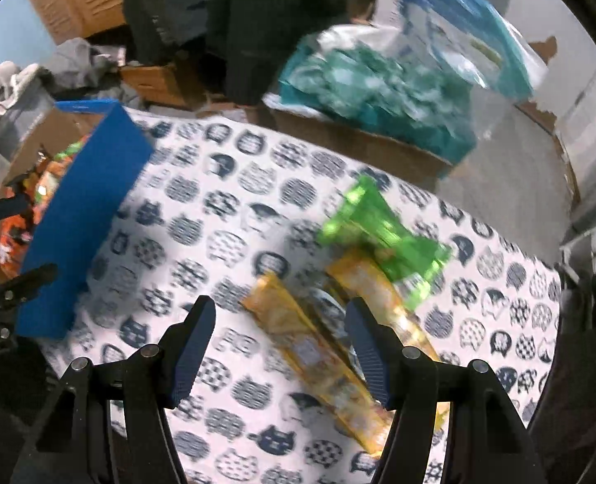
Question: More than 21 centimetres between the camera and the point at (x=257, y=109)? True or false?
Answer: True.

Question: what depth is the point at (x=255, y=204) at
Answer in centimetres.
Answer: Roughly 28.4 centimetres.

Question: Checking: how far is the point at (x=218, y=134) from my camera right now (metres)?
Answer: Roughly 0.297 metres.

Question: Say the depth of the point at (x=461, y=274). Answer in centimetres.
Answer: Roughly 25.8 centimetres.

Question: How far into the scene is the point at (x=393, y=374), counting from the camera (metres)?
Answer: Roughly 0.068 metres.

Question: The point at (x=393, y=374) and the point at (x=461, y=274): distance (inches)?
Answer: Roughly 9.9 inches.

